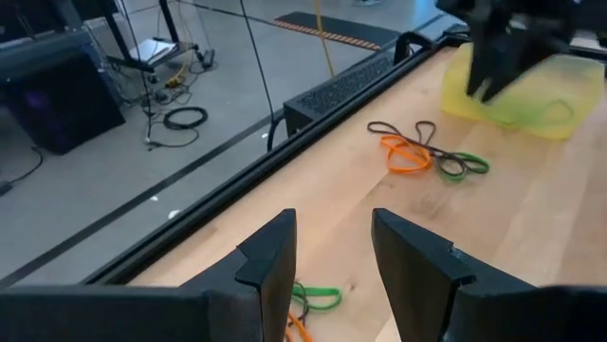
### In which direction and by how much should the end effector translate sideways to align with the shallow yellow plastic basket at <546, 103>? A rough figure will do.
right: 30 cm

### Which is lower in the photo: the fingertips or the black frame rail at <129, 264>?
the black frame rail at <129, 264>

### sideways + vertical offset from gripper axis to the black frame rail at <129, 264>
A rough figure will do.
left: 18 cm, down: 13 cm

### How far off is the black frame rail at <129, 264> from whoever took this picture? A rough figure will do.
~29 cm

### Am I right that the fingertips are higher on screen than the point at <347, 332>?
yes

